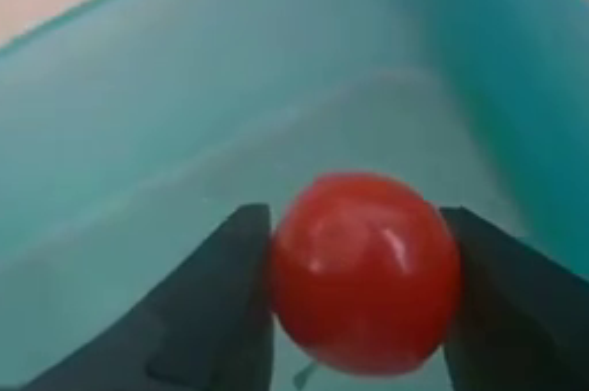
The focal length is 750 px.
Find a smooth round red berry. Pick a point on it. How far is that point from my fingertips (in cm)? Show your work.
Where the fingertips would meet: at (345, 263), depth ≈ 10.9 cm
Smooth round red berry: at (366, 270), depth ≈ 8.7 cm
Ahead = object depth - fingertip depth = 8.7 - 10.9 = -2.2 cm
Right of the fingertips ≈ 0.0 cm
Down from the fingertips ≈ -0.3 cm
Total distance = √(ahead² + right² + down²) = √((-2.2)² + 0.0² + (-0.3)²) = 2.2 cm
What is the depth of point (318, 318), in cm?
8.9
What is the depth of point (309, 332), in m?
0.090
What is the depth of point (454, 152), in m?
0.161
